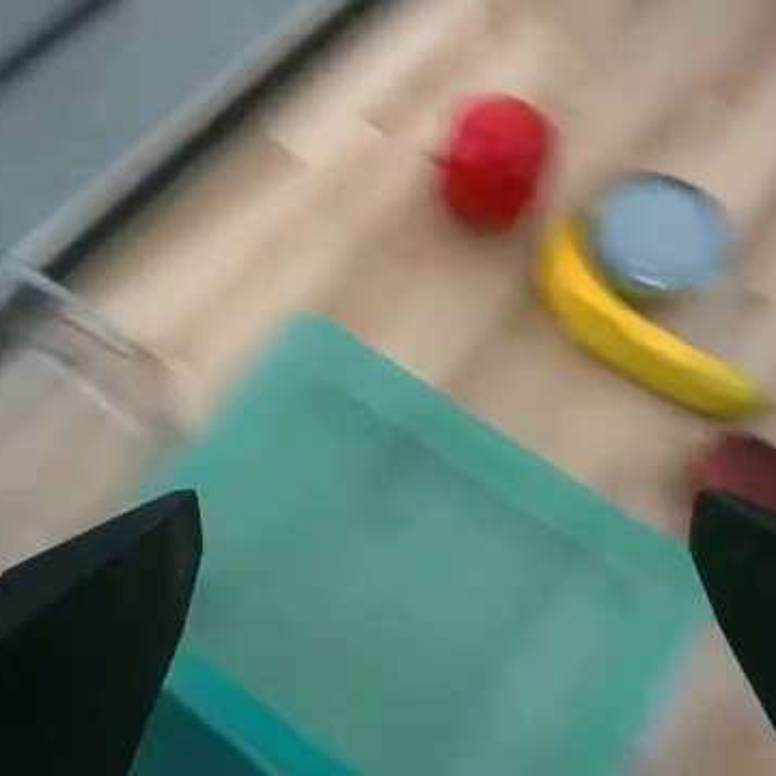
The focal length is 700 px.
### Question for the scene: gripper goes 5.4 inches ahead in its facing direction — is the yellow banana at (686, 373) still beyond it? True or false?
True

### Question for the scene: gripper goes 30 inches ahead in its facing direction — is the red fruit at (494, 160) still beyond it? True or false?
False

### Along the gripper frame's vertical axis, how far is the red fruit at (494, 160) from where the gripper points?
Up by 1.7 inches

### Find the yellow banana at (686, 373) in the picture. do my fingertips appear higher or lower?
Lower

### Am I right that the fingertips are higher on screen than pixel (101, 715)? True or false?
True

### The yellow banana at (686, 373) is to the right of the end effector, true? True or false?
True

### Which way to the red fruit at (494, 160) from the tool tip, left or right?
Right

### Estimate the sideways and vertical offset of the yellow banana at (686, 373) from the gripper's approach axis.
Right by 6.5 inches, down by 2.9 inches

